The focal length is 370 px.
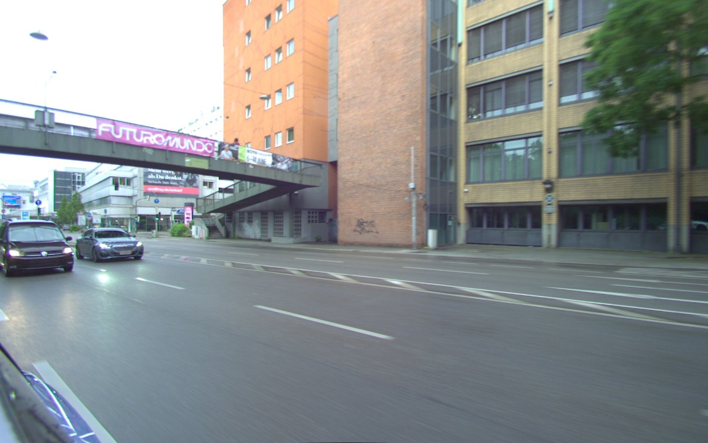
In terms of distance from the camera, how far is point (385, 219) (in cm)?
2499

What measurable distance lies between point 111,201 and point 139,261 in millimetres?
64924

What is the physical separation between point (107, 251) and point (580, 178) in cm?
2505

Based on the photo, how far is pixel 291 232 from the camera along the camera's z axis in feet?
107

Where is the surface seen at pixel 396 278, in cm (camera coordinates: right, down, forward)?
(130, 153, 1001)

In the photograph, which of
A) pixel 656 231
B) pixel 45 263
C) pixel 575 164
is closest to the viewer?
pixel 45 263

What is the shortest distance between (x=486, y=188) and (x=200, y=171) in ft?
60.3

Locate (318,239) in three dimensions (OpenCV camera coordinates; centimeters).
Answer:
(-273, 165, 3302)

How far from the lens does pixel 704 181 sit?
1784 cm

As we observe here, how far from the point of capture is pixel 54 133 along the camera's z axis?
17601 mm

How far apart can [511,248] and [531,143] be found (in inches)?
269

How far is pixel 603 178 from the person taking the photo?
20.6 metres

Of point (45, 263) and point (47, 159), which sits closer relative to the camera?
point (45, 263)

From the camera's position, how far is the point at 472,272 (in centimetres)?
1161

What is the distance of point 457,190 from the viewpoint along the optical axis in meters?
26.3

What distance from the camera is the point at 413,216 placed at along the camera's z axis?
22.8 metres

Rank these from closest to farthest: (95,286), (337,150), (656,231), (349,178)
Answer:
(95,286) → (656,231) → (349,178) → (337,150)

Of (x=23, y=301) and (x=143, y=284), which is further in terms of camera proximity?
(x=143, y=284)

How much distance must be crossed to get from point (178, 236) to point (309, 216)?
25.3m

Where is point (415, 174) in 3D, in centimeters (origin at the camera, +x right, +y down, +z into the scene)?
(427, -285, 2334)

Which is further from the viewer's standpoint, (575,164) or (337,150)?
(337,150)

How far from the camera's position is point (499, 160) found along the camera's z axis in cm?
2516

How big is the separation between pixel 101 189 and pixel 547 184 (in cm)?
8562
